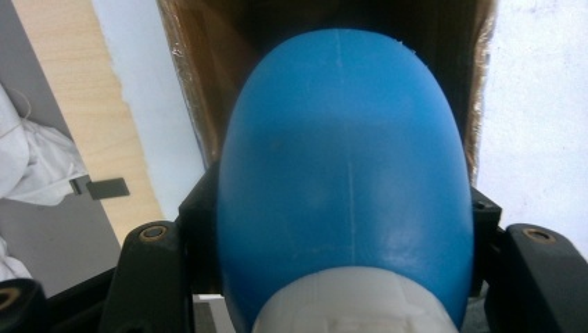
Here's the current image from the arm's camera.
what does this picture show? it shows a close-up of a rounded blue plastic object between black gripper fingers, in front of what looks like an open box.
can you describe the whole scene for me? a smooth blue plastic object with a whitish part at the bottom edge fills the middle of the view, with black gripper parts on both sides of it. behind it is what looks like an open cardboard box with brown tape along its edges. off to the left there's a light wood surface, a grey area and some crumpled white material.
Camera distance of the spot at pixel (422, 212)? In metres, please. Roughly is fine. 0.06 m
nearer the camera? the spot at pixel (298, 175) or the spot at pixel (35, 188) The spot at pixel (298, 175)
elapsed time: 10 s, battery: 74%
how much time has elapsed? 10 seconds have elapsed.
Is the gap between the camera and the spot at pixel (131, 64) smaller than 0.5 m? Yes
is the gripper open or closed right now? it looks open, with its black fingers spread to either side of a wide blue object.
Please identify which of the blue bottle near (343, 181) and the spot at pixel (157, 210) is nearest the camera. The blue bottle near (343, 181)
